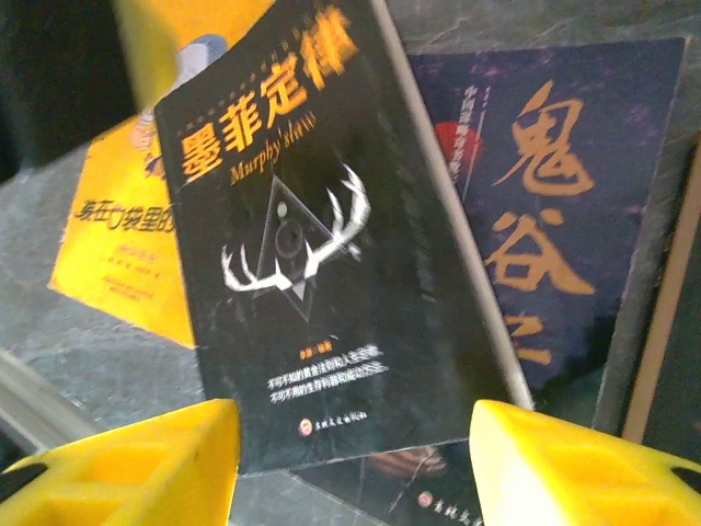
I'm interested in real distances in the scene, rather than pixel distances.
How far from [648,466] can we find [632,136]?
0.13 metres

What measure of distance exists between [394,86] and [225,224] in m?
0.10

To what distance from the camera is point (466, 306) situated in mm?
154

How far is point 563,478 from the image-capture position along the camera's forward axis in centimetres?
6.3

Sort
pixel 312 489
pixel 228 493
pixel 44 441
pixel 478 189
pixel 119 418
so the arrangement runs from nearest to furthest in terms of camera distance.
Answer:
pixel 228 493
pixel 478 189
pixel 312 489
pixel 119 418
pixel 44 441

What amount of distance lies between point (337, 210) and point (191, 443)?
124mm

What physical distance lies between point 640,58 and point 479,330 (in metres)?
0.11

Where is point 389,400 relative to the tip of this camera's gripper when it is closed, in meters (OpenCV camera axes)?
(0.013, 0.019, 0.071)

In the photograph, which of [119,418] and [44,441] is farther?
[44,441]

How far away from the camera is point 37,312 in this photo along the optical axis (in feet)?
1.00

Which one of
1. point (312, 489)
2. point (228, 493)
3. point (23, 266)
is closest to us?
point (228, 493)

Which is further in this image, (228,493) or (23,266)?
(23,266)

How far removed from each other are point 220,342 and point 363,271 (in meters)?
0.08

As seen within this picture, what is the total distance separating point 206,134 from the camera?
226 millimetres

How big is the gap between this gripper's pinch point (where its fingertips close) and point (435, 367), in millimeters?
70

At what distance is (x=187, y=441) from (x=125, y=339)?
0.756ft

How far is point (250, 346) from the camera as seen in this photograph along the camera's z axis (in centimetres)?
19.9

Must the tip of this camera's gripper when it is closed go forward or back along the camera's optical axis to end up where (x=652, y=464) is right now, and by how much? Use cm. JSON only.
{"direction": "back", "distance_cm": 2.9}

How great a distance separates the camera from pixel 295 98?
0.20m

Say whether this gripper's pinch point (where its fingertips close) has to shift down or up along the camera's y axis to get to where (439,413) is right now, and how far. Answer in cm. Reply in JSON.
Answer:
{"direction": "down", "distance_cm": 2.1}

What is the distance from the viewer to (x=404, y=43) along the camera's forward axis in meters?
0.22

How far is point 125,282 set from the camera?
26.0 centimetres

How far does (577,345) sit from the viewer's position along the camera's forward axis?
0.510 ft

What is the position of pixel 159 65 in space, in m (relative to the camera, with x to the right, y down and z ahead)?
(-0.061, -0.061, 0.133)

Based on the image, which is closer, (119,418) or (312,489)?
(312,489)

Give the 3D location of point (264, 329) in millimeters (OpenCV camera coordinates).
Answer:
(-42, 32, 197)

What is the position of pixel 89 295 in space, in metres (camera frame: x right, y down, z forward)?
(-0.170, 0.023, 0.272)
